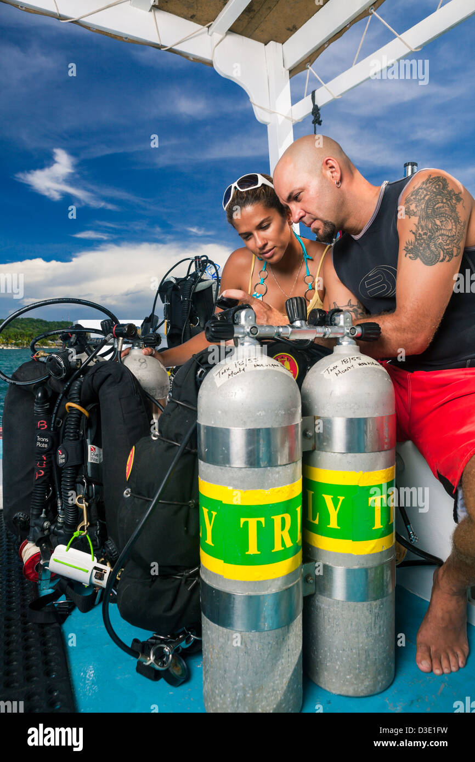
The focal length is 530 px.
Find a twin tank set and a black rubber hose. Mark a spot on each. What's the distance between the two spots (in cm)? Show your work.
Twin tank set: pixel (295, 517), depth ≈ 90.9 cm
Black rubber hose: pixel (132, 544), depth ≈ 99.4 cm
Offset in the image plane ≈ 30.4 cm
Depth offset = 99.4 − 90.9 = 8.5 cm
Total distance = √(offset in the image plane² + depth offset²) = √(30.4² + 8.5²) = 31.6 cm
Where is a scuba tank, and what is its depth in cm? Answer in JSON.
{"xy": [249, 528], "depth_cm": 86.2}
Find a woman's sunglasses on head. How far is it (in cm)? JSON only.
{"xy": [244, 186], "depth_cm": 168.0}
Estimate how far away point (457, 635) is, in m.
1.075
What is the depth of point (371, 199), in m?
1.321
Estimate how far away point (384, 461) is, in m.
0.980
